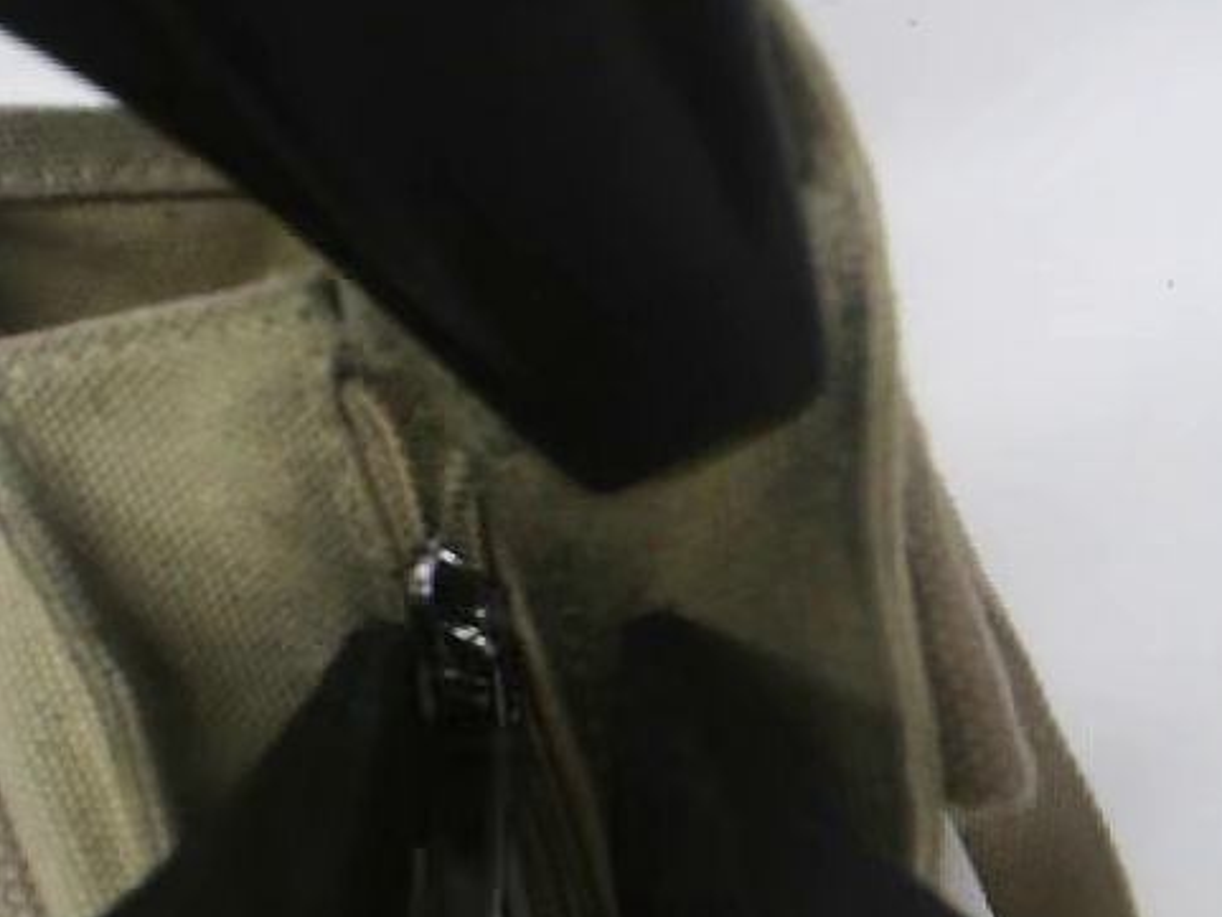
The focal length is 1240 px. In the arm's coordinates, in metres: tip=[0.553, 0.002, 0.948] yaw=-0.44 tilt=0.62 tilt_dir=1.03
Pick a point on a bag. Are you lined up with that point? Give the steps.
Bag: pixel (247, 618)
Going straight down, the gripper lands at: (519, 739)
Offset right in the image ~ -0.026 m
Offset up in the image ~ 0.011 m
Image right, in the arm's axes = (cos(yaw), sin(yaw)) = (cos(-0.44), sin(-0.44)) = (0.905, -0.426)
Image up, in the arm's axes = (-sin(yaw), cos(yaw)) = (0.426, 0.905)
Move = offset right * image right + offset up * image up = -0.026 * (0.905, -0.426) + 0.011 * (0.426, 0.905) = (-0.019, 0.021) m
Goal = tip + move = (0.553, 0.002) + (-0.019, 0.021) = (0.534, 0.023) m
Length of the move = sqrt((-0.019)**2 + 0.021**2) = 0.028 m
Lined up (within 0.02 m)? 0.028 >= 0.02, so no
